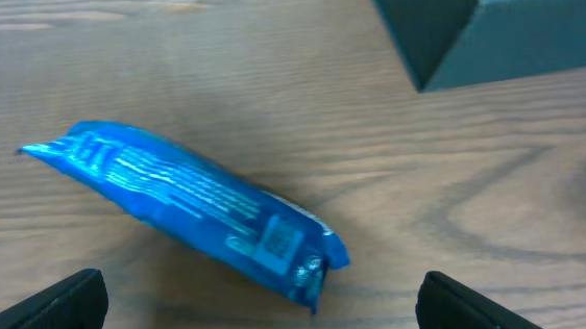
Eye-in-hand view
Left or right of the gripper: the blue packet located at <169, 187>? left
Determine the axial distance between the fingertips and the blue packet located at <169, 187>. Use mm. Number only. 82
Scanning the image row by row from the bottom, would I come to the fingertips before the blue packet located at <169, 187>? yes
